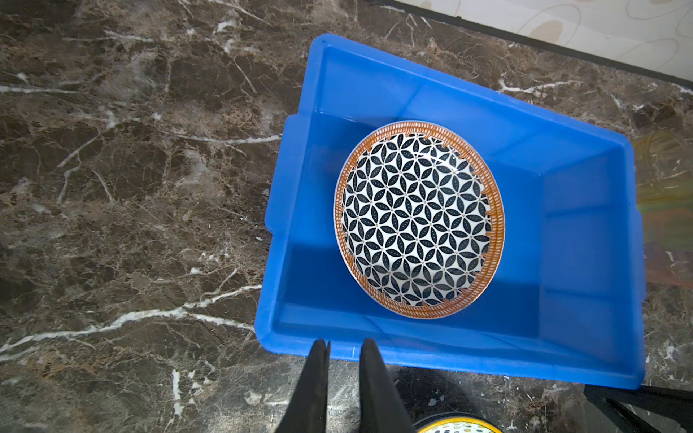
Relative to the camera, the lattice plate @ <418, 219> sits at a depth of 0.294 m.
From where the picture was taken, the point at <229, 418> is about 0.241 m away.
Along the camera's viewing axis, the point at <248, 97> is 0.289 m out.
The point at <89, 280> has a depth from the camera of 0.233 m.
